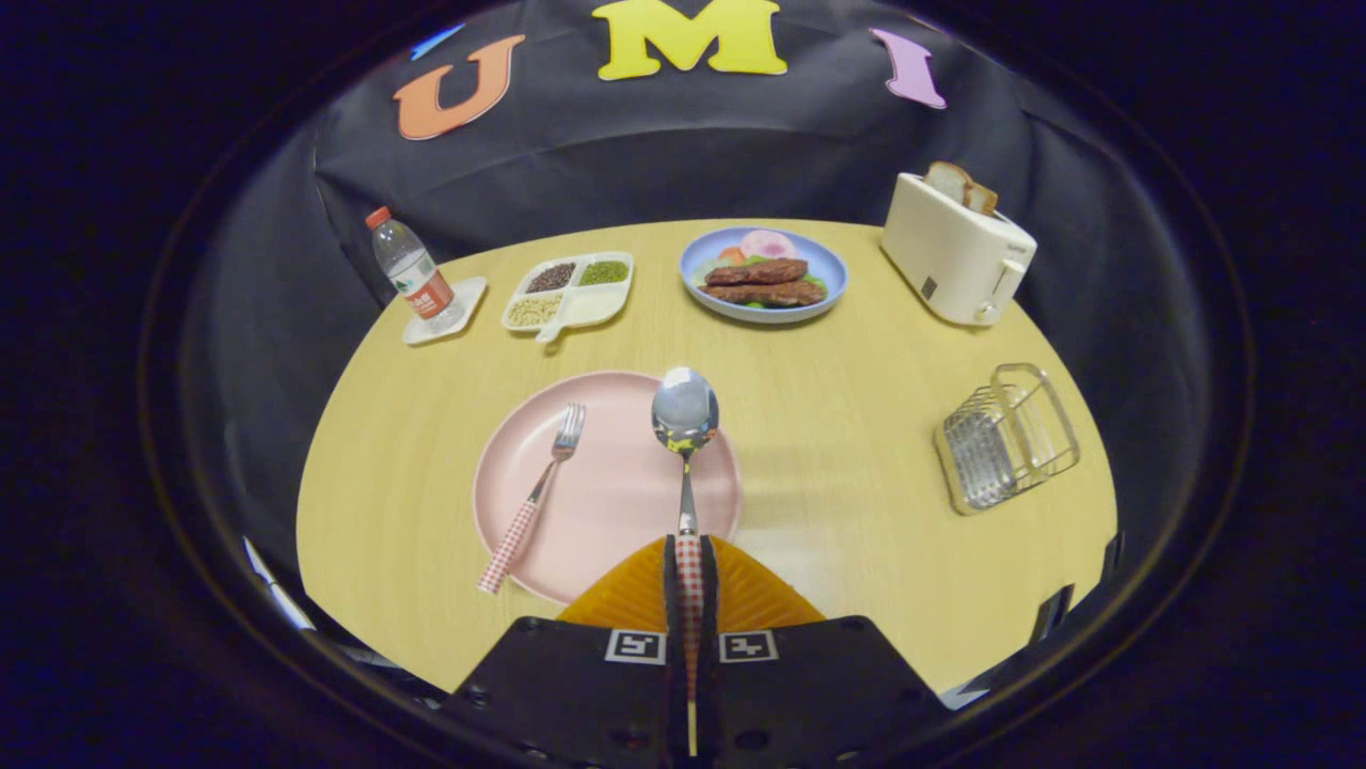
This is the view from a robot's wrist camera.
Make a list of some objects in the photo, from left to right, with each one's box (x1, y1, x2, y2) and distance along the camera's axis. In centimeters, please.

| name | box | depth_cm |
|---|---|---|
| pink plate | [473, 372, 741, 605] | 24.9 |
| metal fork | [478, 403, 586, 594] | 28.0 |
| white divided tray | [503, 252, 634, 344] | 38.0 |
| blue plate | [679, 226, 848, 324] | 40.5 |
| brown meat | [701, 280, 826, 308] | 33.6 |
| brown meat | [705, 260, 808, 285] | 35.2 |

